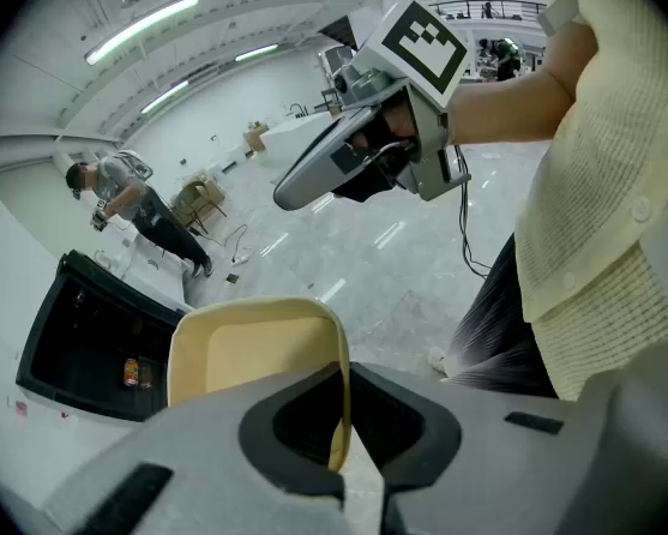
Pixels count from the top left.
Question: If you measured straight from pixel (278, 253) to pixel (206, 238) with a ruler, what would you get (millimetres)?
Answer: 1552 millimetres

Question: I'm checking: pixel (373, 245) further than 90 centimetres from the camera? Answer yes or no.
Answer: yes

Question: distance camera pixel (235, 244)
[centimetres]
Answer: 186 centimetres

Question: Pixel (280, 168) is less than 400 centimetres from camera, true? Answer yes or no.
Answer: yes

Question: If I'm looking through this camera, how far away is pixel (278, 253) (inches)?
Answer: 59 inches

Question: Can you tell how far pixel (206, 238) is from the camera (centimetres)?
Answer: 226 centimetres

